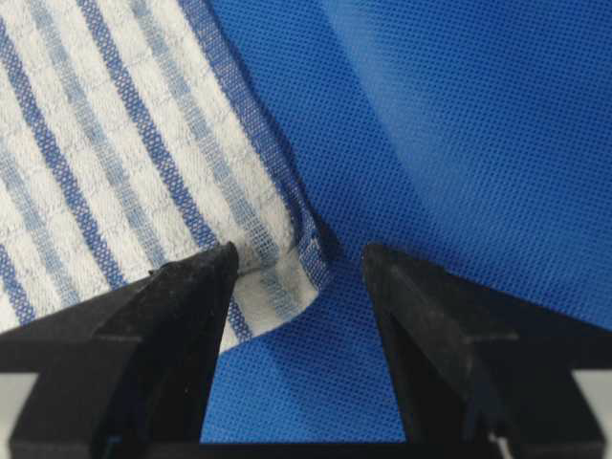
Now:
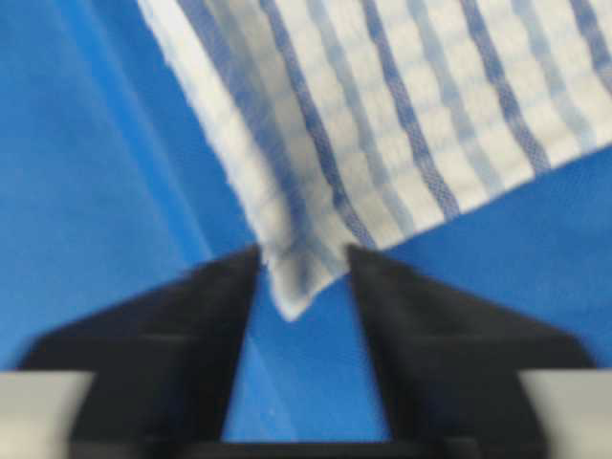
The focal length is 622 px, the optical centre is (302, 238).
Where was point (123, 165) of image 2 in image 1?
out of view
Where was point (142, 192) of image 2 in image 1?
out of view
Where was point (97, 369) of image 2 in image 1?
on the gripper
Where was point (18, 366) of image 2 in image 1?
on the gripper
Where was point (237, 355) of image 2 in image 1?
on the gripper
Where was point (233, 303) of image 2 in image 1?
on the gripper
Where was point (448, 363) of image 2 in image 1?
on the gripper
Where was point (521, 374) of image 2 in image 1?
on the gripper
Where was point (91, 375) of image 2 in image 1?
on the gripper
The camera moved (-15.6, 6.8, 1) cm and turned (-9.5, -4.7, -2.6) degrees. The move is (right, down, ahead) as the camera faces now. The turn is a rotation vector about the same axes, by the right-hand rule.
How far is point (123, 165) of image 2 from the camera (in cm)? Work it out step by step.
Same point in image 1: out of view, so can't triangulate
Depth by eye: about 20.7 cm
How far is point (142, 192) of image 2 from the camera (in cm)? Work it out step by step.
Same point in image 1: out of view, so can't triangulate
Depth by eye: about 20.7 cm
